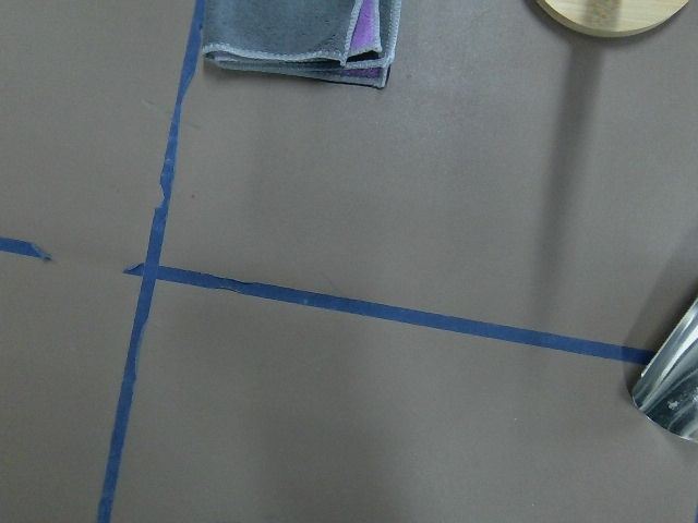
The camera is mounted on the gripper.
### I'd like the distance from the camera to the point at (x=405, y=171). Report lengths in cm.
Looks like 35.2 cm.

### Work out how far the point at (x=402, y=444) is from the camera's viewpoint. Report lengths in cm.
Roughly 34.7 cm from the viewpoint.

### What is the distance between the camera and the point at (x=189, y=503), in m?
Roughly 0.353 m from the viewpoint.

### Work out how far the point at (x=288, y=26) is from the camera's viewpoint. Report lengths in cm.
I'd say 34.7 cm.

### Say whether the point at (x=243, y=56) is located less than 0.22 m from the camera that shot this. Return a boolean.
false

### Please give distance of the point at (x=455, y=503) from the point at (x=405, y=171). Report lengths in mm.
Just about 231 mm.

